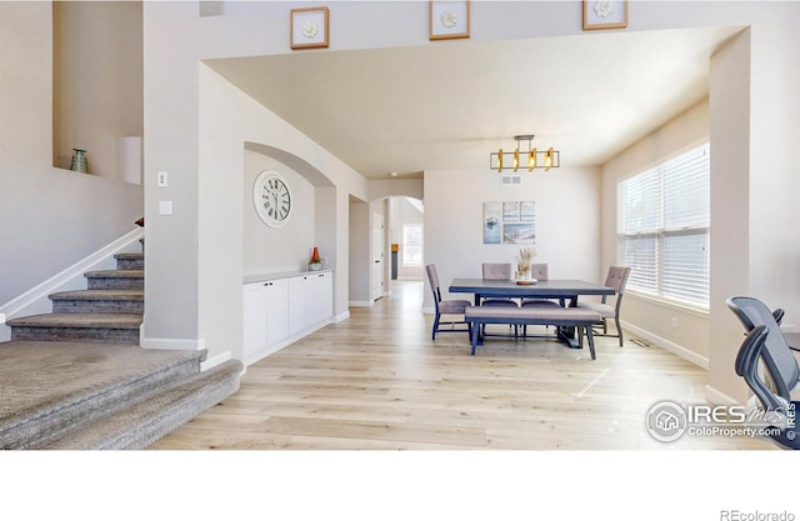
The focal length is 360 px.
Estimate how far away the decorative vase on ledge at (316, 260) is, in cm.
553.9
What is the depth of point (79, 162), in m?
4.109
